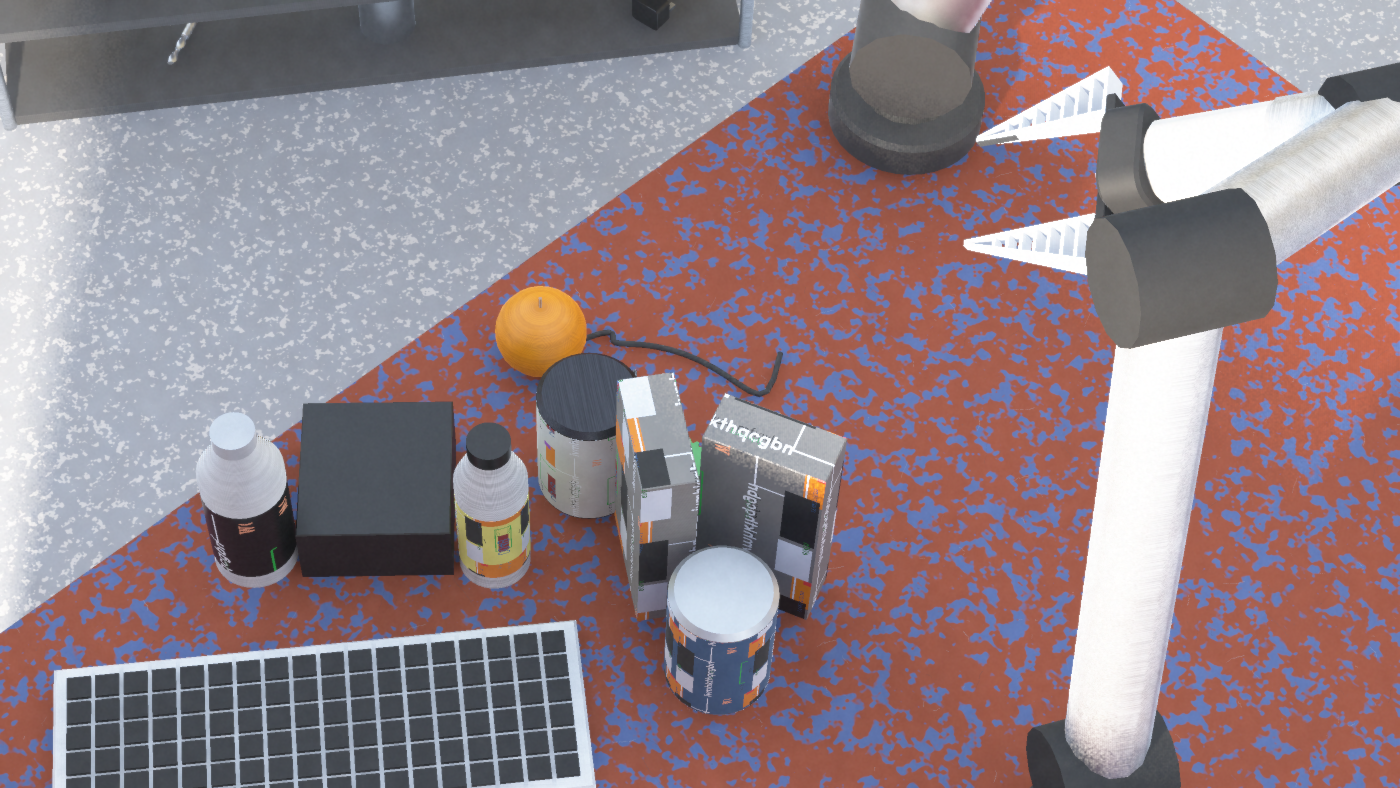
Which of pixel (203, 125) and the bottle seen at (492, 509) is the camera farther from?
pixel (203, 125)
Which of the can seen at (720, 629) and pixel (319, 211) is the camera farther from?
pixel (319, 211)
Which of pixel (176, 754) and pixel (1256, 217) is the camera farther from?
pixel (176, 754)
